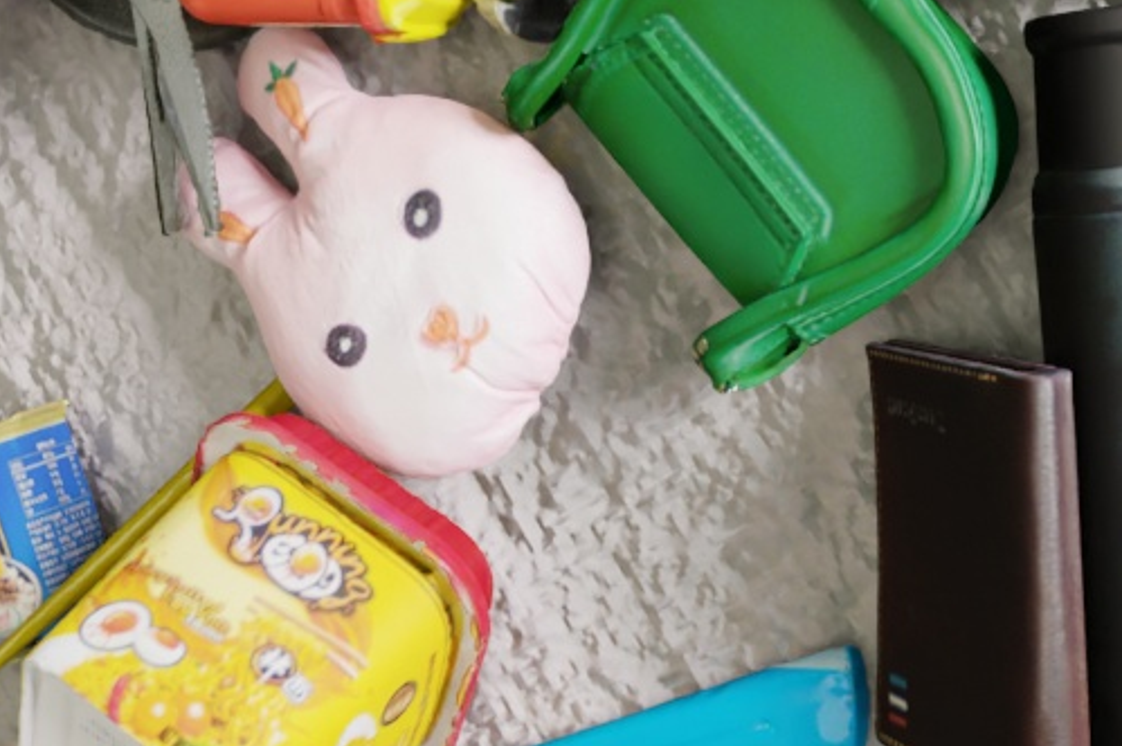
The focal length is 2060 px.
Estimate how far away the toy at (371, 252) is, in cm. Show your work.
Edge pixels: (211, 146), (577, 321)
Actual size: about 13.2 cm
Size in pixels = sqrt((577 - 211)^2 + (321 - 146)^2) = 406 px
Depth = focal length * actual size / size in pixels = 2060 * 13.2 / 406 = 67.0 cm
